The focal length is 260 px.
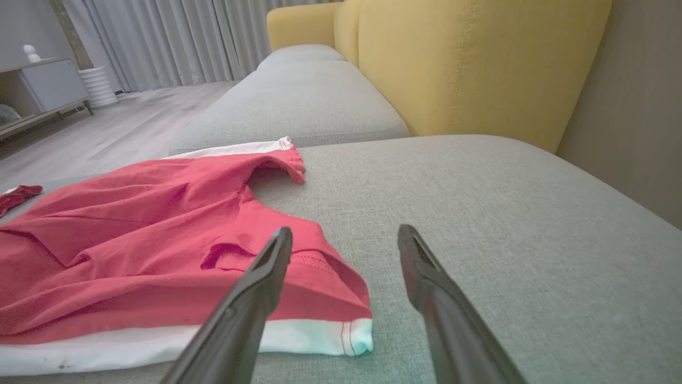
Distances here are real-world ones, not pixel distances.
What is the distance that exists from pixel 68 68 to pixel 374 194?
10.349 ft

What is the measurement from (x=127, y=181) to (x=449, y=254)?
0.983 ft

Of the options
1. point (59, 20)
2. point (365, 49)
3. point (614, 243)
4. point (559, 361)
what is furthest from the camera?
point (59, 20)

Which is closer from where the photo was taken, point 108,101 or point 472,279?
point 472,279

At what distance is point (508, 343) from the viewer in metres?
0.15

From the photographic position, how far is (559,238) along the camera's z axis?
0.692 ft

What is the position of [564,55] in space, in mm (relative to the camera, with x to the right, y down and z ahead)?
(412, -294, 466)

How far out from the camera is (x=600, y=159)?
513mm

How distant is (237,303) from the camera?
7.2cm

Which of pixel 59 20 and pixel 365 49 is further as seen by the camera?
pixel 59 20

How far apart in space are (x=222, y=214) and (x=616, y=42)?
71.9 centimetres

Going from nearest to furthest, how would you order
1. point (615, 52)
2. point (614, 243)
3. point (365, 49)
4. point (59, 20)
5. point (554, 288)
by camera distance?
point (554, 288)
point (614, 243)
point (615, 52)
point (365, 49)
point (59, 20)

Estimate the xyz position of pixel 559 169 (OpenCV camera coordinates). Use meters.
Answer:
(0.269, -0.055, 0.317)

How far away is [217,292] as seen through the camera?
0.505 ft

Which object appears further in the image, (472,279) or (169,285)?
(472,279)

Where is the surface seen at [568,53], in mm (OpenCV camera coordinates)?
(420, -297, 465)

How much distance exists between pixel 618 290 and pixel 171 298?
0.29m

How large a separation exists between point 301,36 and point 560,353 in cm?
284.1

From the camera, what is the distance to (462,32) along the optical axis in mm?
458

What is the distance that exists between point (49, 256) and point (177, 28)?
3.81 metres

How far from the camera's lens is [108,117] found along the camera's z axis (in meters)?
2.21

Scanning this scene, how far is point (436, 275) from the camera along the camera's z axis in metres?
0.08

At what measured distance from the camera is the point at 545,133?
1.832 feet
